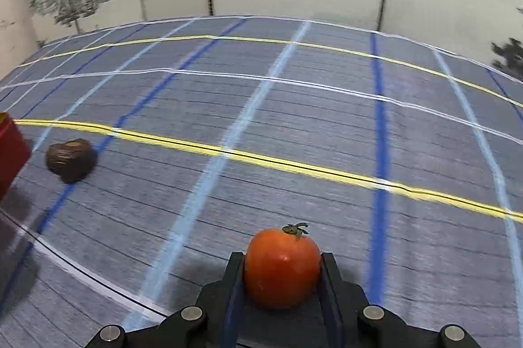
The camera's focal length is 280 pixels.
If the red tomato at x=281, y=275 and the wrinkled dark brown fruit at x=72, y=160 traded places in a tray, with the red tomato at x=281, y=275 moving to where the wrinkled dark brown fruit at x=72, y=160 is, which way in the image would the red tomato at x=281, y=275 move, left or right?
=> left
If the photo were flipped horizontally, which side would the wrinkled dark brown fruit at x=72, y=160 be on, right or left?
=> right
